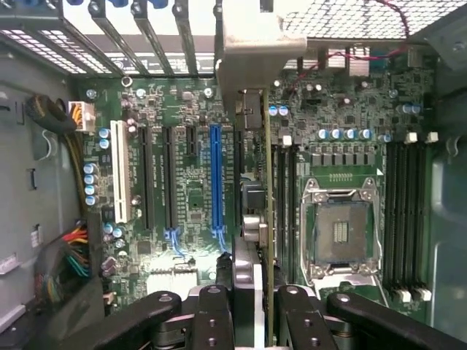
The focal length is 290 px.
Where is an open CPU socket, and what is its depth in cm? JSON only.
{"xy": [340, 229], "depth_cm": 27.0}
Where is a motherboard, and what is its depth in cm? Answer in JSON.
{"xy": [190, 197], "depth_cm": 25.8}
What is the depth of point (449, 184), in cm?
25.8
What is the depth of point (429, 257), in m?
0.277
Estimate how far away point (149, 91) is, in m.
0.249
